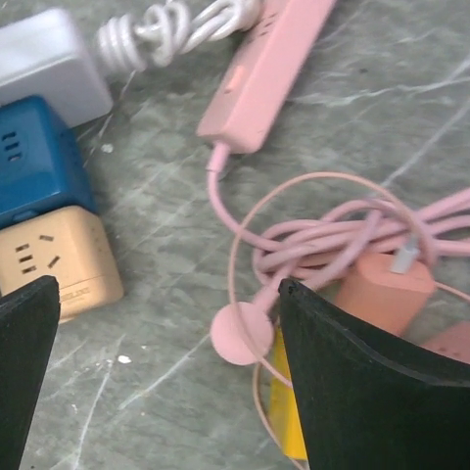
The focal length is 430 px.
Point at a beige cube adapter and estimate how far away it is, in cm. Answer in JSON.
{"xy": [56, 245], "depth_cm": 22.9}
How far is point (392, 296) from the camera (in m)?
0.237
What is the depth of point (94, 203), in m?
0.271
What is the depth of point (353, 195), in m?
0.283
